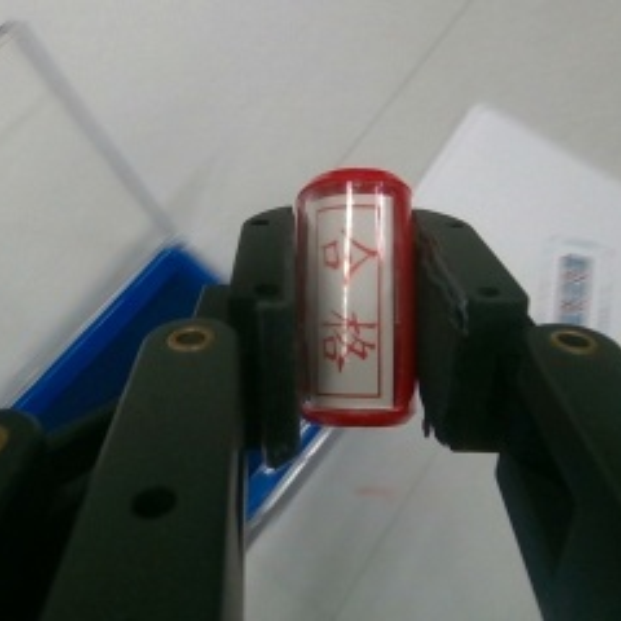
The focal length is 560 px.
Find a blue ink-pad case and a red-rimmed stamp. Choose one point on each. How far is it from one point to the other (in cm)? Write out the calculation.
Blue ink-pad case: at (107, 353), depth ~ 18.9 cm
Red-rimmed stamp: at (355, 309), depth ~ 10.1 cm
Gap across the image ~ 7.8 cm
Depth gap = 18.9 - 10.1 = 8.8 cm
Total distance = sqrt(gap across the image**2 + depth gap**2) = sqrt(7.8**2 + 8.8**2) = 11.8 cm
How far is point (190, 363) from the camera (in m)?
0.074
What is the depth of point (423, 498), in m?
0.189
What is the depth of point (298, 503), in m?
0.188
